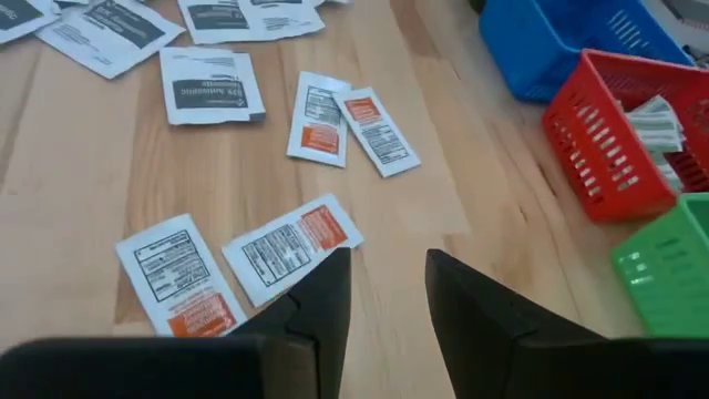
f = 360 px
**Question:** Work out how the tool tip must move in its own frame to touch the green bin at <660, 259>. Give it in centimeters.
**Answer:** Right: 15.7 cm / down: 4.5 cm / forward: 7.7 cm.

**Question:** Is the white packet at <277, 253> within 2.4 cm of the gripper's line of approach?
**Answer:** No.

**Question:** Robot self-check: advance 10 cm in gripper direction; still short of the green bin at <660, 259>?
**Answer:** No.

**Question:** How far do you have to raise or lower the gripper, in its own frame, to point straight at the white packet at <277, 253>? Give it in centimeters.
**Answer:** Down: 2.6 cm.

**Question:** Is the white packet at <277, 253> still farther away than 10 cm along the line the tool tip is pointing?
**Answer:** No.

